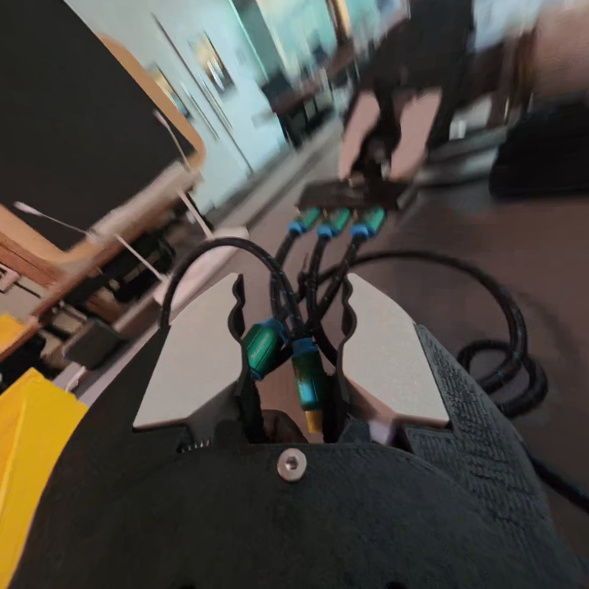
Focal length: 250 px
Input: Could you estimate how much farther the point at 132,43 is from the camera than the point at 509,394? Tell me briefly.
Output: Approximately 3443 mm.
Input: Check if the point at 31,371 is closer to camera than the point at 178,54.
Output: yes
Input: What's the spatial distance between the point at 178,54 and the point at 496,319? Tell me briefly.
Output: They're about 5745 mm apart.
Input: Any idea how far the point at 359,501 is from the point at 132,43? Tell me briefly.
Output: Approximately 5617 mm.
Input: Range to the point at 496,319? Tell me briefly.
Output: Roughly 163 mm.
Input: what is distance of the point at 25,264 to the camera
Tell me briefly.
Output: Around 1942 mm.
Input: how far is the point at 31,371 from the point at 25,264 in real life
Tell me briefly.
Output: They're about 2504 mm apart.
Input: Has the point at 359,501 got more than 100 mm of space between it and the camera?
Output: no
